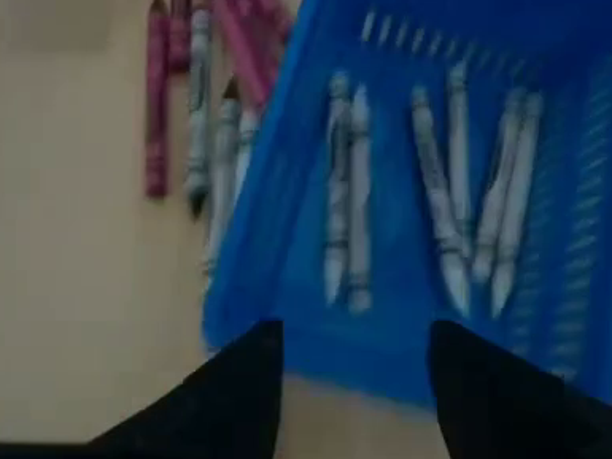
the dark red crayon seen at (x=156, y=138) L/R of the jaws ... left
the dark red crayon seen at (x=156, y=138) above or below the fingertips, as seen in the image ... above
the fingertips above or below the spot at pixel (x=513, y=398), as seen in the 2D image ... above
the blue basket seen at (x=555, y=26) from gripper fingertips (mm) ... 155
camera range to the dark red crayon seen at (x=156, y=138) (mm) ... 201
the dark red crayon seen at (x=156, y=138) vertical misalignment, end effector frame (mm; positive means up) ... 30
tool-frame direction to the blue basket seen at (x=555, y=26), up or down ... up
